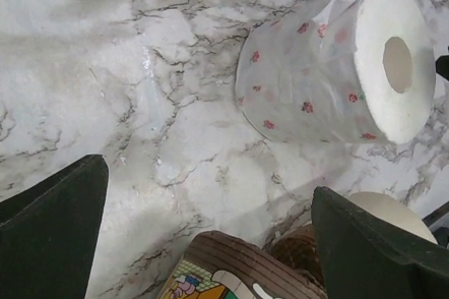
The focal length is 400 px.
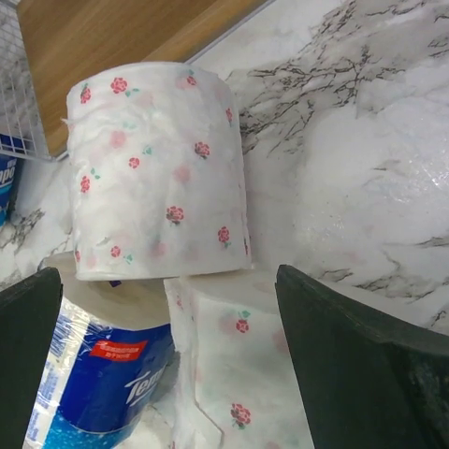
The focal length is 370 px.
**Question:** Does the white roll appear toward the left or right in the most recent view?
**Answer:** left

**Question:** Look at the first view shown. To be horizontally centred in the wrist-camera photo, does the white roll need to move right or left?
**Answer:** left

